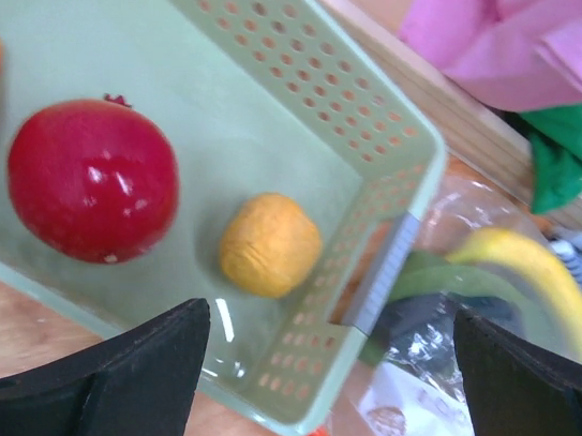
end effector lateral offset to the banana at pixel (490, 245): Right 12.7cm
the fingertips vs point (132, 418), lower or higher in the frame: Higher
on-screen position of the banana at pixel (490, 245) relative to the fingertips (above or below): Above
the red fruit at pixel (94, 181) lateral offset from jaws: Left 9.6cm
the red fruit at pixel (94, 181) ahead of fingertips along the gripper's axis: 4.9cm
